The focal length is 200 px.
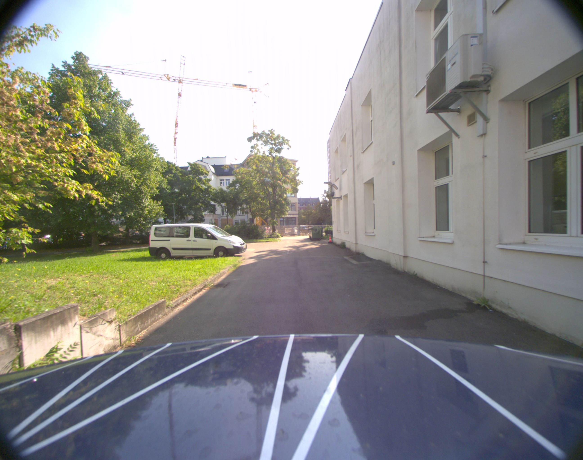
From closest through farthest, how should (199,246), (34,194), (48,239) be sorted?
1. (34,194)
2. (199,246)
3. (48,239)

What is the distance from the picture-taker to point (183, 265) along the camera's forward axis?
8503mm

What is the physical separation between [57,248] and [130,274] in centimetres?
2492

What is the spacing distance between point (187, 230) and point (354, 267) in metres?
9.67

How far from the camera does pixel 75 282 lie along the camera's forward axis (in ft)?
16.6

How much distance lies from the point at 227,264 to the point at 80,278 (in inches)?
167

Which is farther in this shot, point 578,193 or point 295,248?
point 295,248

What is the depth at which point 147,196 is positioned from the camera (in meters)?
16.1

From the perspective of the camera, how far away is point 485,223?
344 cm

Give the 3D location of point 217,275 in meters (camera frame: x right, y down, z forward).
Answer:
(-2.53, 1.45, 6.89)

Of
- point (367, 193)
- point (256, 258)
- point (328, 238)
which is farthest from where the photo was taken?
point (328, 238)

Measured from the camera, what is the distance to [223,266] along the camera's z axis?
323 inches

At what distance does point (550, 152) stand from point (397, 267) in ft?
13.5

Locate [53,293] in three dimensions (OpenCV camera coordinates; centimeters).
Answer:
(-419, 108, 359)

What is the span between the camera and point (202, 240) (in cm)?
1032

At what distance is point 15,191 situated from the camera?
346 centimetres

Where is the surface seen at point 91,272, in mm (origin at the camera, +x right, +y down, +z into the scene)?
(-6269, 1255, 6387)

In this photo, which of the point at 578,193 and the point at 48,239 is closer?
the point at 578,193

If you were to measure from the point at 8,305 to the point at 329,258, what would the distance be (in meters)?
8.29

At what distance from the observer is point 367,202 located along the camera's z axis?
908 cm

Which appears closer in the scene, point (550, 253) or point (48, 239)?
point (550, 253)

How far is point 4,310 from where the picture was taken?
8.17 feet

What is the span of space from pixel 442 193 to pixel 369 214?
3.89 meters
